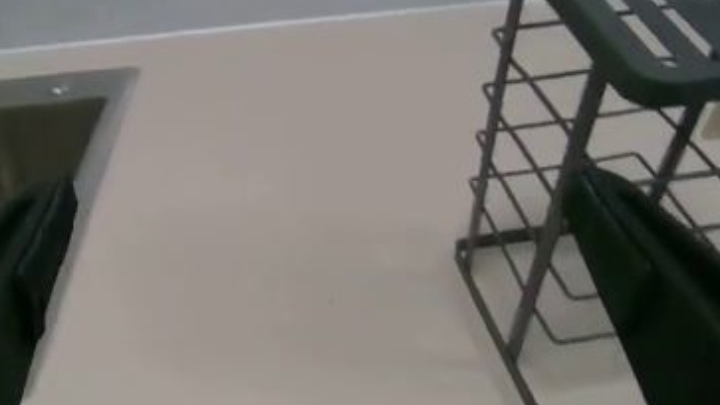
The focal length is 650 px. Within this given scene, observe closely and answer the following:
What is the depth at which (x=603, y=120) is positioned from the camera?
58.5 cm

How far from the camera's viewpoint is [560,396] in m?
0.366

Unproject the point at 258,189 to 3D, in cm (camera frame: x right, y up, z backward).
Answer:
(-8.3, 1.0, -51.3)

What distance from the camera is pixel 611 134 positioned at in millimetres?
568

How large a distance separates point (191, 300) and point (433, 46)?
405 mm

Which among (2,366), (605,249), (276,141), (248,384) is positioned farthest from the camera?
(276,141)

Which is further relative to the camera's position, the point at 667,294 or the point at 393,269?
the point at 393,269

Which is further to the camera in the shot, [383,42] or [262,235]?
[383,42]

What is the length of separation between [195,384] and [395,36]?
0.472 m

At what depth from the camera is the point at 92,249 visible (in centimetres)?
45.8

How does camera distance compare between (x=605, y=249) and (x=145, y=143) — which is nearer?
(x=605, y=249)

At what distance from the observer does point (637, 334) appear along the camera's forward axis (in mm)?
111

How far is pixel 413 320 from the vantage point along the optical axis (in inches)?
16.14

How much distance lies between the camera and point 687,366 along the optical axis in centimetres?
9.7

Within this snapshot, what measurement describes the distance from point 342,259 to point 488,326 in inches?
4.31

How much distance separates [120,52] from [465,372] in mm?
538

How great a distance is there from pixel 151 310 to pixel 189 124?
0.227 metres

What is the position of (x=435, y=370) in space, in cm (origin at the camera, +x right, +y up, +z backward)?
(4.2, -9.8, -38.2)

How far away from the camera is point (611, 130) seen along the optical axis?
57.3 centimetres

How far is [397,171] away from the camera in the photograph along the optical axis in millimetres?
529

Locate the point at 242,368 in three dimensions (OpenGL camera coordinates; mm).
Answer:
(-71, -100, -380)

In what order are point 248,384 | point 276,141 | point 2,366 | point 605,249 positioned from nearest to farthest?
point 2,366, point 605,249, point 248,384, point 276,141

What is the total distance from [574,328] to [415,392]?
0.105 m
